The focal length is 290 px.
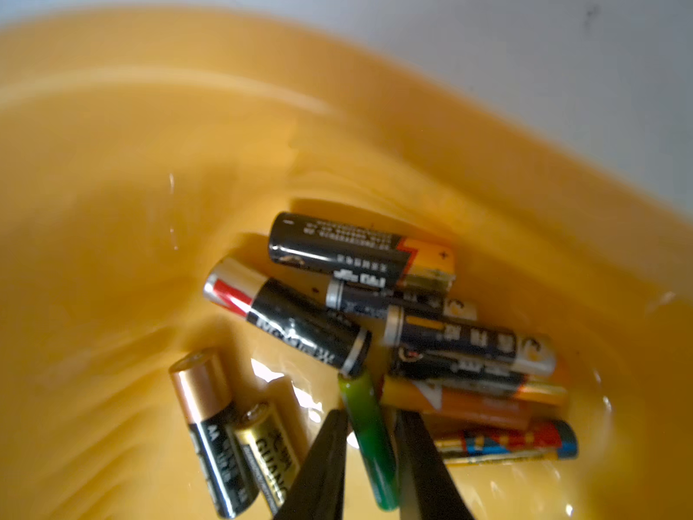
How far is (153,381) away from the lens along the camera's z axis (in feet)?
0.333

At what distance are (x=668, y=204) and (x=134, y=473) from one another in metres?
0.189

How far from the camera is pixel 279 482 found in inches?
3.69

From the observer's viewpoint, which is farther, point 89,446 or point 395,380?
point 89,446

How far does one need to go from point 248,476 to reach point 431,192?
10.0 cm

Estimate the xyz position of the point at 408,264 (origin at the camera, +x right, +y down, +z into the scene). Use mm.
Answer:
(16, 1, 72)

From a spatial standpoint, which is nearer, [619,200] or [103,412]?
[619,200]

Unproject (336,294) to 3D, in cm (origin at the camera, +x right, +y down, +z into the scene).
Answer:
(-0.2, 0.9, 7.9)

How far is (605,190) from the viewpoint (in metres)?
0.076

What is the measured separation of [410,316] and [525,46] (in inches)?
2.88

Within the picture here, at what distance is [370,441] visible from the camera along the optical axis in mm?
85

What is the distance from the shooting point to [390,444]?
0.285 feet

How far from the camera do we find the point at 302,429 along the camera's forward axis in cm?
9.9

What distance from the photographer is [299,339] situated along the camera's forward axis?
0.080 meters

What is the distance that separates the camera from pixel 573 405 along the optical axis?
0.086 meters

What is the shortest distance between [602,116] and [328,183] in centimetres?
7.7
